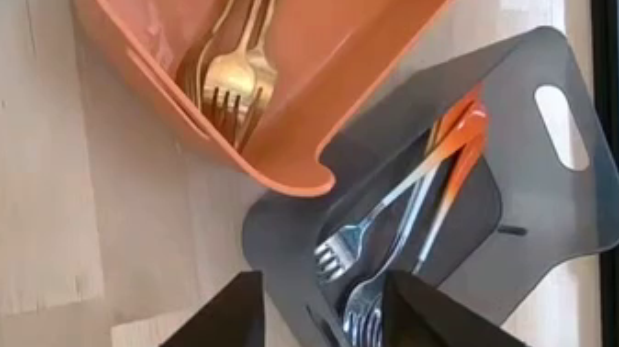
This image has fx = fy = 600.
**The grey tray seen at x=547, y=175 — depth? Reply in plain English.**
Approximately 38 cm.

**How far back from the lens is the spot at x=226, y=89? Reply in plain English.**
28 cm from the camera.

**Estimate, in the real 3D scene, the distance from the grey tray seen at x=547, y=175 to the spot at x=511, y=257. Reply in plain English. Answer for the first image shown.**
roughly 6 cm

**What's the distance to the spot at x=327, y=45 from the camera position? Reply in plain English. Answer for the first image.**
34 cm or so.

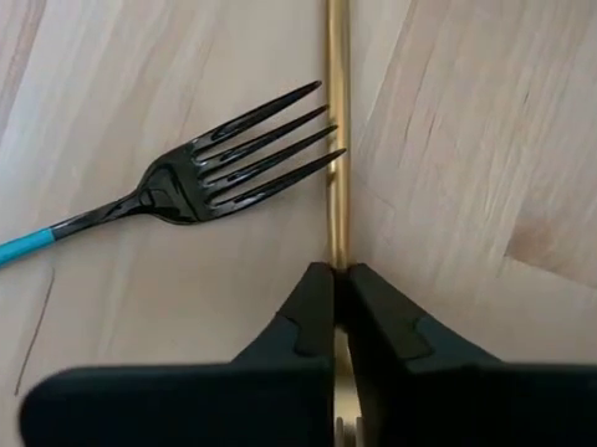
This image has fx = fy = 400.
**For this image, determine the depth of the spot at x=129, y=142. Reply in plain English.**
The spot at x=129, y=142 sits about 10 cm away.

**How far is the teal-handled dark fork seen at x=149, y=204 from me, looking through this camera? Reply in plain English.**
10 cm from the camera.

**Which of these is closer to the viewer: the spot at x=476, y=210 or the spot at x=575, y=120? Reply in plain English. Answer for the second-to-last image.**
The spot at x=575, y=120 is nearer the lens.

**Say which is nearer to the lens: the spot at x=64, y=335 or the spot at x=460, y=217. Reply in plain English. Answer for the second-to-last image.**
Should be the spot at x=64, y=335.

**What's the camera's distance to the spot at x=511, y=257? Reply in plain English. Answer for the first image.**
38 cm, roughly.

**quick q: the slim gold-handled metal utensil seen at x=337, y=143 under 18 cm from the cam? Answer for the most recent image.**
yes

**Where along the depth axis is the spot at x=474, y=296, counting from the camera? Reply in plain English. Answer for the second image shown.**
Estimated at 11 cm.

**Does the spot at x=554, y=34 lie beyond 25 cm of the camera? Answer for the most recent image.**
no

